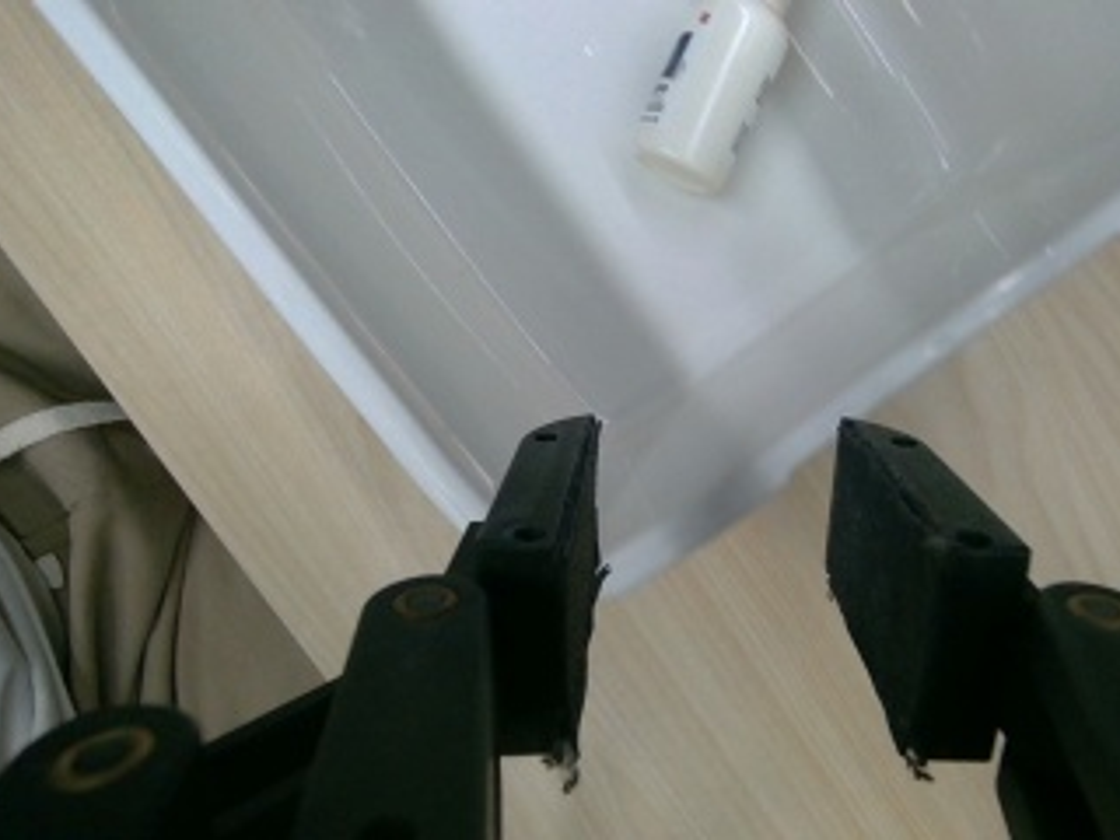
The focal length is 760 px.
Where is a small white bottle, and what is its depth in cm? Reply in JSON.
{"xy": [729, 47], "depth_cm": 22.9}
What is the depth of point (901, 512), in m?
0.082
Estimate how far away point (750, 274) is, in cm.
25.9
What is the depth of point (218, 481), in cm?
26.7
